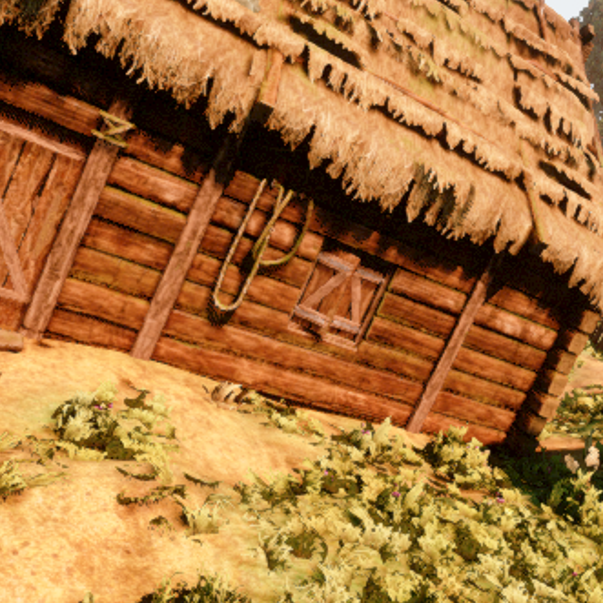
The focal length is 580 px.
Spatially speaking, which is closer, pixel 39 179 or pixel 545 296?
pixel 39 179

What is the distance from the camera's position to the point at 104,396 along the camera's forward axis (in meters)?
6.08

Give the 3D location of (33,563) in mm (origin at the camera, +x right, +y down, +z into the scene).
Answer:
(-1389, 1387, 3523)

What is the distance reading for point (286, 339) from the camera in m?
7.78

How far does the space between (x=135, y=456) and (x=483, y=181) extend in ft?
17.8

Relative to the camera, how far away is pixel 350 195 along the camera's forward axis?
7.18 metres

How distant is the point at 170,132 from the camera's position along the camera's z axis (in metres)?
6.60

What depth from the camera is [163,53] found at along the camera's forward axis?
235 inches

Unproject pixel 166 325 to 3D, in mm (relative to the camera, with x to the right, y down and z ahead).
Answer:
(-1533, 244, 7350)

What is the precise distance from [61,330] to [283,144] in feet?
10.7

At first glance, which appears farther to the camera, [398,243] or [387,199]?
[398,243]

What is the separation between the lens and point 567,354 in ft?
28.4

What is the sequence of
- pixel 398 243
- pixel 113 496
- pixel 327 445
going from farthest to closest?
1. pixel 398 243
2. pixel 327 445
3. pixel 113 496

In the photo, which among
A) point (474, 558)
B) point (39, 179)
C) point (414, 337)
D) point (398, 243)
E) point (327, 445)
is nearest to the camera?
point (474, 558)

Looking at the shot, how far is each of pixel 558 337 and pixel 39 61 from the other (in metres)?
7.78

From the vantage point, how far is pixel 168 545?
396 cm

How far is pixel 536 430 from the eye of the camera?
29.4 ft

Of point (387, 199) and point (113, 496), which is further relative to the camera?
point (387, 199)

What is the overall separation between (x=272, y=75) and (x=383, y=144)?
1516 mm

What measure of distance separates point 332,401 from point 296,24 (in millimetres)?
4982

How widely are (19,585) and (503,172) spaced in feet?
23.2

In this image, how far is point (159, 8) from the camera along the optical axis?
608 centimetres

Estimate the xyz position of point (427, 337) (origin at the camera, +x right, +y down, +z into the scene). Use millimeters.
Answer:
(1858, 501, 8270)
